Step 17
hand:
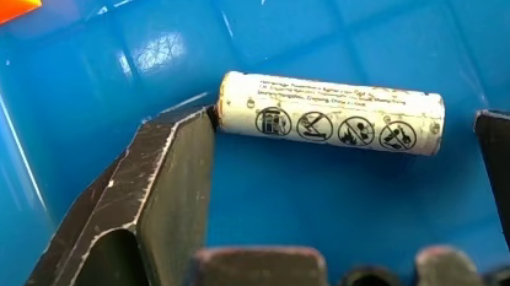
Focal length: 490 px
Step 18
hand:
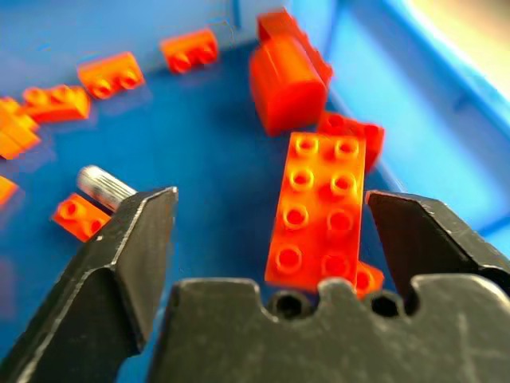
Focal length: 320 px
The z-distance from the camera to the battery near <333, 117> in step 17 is 10 cm.
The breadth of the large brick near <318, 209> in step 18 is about 3 cm.
